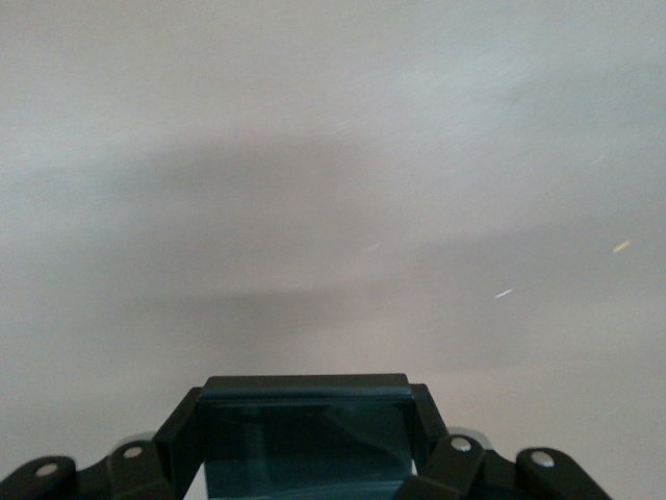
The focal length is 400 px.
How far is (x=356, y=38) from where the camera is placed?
0.762 feet

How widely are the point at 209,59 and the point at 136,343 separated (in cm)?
19.8

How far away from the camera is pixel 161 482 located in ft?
0.292

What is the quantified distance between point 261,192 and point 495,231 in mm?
155

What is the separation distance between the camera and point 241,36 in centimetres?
23.2

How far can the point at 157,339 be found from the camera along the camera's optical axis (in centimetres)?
28.6

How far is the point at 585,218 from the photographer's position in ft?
0.858

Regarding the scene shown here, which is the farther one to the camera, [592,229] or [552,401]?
[552,401]

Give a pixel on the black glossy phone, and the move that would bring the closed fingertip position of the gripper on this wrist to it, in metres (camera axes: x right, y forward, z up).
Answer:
[302,443], offset (0.000, -0.036, -0.001)

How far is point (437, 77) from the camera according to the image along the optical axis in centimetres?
23.8

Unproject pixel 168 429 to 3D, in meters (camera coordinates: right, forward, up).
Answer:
(-0.051, 0.122, -0.054)

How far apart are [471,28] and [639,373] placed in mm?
270

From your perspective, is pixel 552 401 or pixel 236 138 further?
pixel 552 401

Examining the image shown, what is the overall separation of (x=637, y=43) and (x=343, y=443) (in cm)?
27.2

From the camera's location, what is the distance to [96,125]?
0.246 m

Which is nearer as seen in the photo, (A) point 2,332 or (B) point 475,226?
(B) point 475,226

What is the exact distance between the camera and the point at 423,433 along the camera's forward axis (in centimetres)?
12.3

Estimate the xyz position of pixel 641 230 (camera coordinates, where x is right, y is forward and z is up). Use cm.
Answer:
(20.3, 26.4, 1.4)
